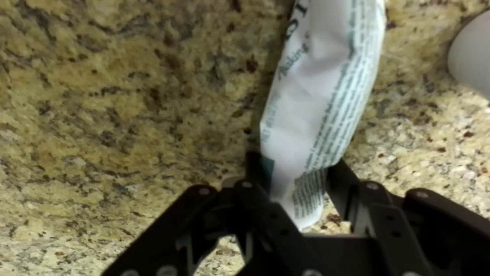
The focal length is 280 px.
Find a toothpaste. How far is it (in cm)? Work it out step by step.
Position in the image: (317, 95)
Opposite edges: (268, 94), (359, 120)
Size in pixels = √((359 - 268)² + (120 - 94)²) = 95 px
True size ≈ 4.3 cm
Distance from the camera = focal length · true size / size in pixels = 280 · 4.3 / 95 = 12.7 cm
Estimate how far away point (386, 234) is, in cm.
8.8
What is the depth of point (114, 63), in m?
0.138
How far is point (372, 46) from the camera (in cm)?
11.0
